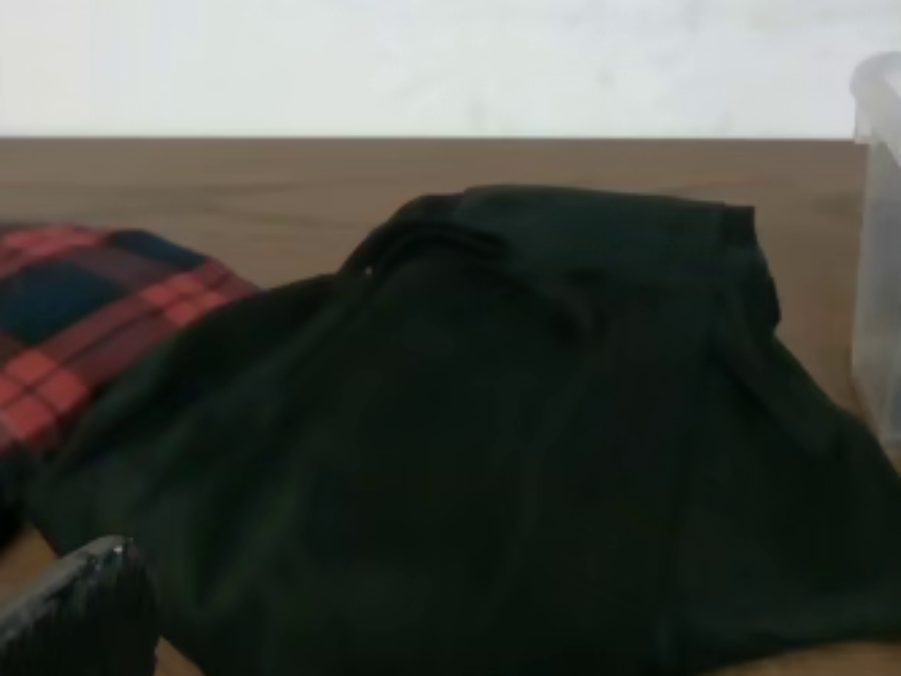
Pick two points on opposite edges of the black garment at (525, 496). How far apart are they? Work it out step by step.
True span ≈ 21.8 cm
Endpoints: (208, 675), (786, 350)
Span in the image = √((786 - 208)² + (675 - 350)²) = 663 px
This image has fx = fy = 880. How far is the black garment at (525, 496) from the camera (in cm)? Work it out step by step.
Depth = focal length · true span / span in the image = 880 · 21.8 / 663 = 28.9 cm
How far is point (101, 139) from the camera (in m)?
0.619
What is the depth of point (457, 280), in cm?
36.6
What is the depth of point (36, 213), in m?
0.523
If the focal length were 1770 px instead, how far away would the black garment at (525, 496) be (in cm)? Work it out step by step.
Depth = focal length · true span / span in the image = 1770 · 21.8 / 663 = 58.2 cm
